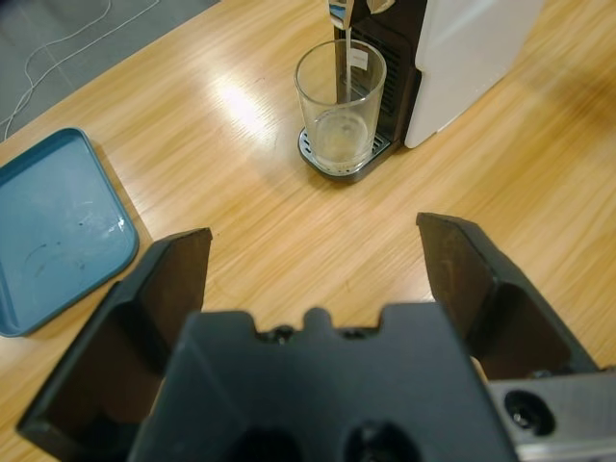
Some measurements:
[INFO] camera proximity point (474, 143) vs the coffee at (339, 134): the coffee at (339, 134)
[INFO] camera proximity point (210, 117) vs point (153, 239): point (153, 239)
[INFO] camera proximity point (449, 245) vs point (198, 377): point (198, 377)
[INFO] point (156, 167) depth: 34.6 centimeters
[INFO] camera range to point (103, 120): 38.3 centimeters
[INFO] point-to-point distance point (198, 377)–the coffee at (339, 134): 23.6 centimeters
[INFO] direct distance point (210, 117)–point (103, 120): 15.2 centimeters
